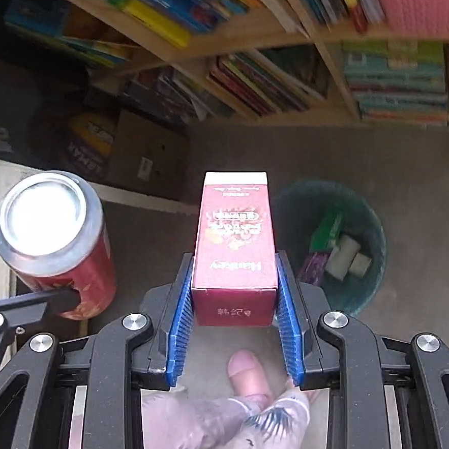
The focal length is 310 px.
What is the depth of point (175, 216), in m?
0.989
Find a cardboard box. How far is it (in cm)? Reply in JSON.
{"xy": [234, 280], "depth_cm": 10.4}
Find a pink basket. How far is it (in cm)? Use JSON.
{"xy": [421, 4], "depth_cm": 26.7}
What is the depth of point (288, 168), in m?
0.824
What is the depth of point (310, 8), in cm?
37.1
